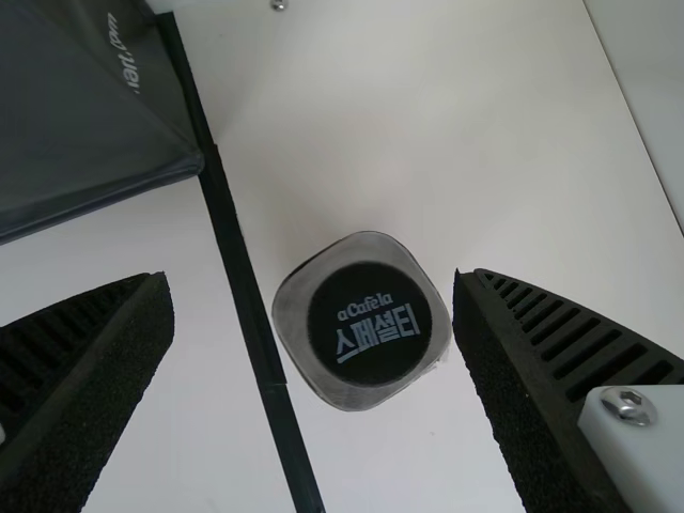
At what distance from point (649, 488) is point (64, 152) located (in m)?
0.270

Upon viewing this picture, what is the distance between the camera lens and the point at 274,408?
284 mm

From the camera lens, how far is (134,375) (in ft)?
0.309

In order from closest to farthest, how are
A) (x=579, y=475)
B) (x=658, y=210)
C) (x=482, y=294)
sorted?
1. (x=579, y=475)
2. (x=482, y=294)
3. (x=658, y=210)

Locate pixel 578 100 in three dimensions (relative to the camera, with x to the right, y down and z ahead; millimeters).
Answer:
(177, -117, 313)

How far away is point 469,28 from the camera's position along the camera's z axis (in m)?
0.320

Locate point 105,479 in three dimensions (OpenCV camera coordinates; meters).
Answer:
(-0.159, 0.150, 0.278)

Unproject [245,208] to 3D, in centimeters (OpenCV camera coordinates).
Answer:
(-7.0, -3.4, 30.2)

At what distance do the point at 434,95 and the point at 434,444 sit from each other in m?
0.249

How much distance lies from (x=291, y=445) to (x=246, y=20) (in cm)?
31.3

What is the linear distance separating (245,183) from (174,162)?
0.162ft

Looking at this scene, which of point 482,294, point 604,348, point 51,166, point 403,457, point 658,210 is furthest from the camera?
point 658,210

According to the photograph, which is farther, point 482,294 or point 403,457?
point 403,457

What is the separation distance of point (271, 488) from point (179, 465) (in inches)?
2.54

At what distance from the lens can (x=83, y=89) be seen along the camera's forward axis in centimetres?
18.6

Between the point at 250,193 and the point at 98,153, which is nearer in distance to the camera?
the point at 98,153

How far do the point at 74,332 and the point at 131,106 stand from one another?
0.164 m

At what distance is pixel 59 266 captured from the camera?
0.297 meters

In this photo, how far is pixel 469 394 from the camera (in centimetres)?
28.5

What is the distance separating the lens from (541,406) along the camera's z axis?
0.068 metres

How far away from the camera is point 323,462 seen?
27.9cm

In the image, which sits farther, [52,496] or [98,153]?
[98,153]

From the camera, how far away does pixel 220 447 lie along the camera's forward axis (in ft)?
0.921
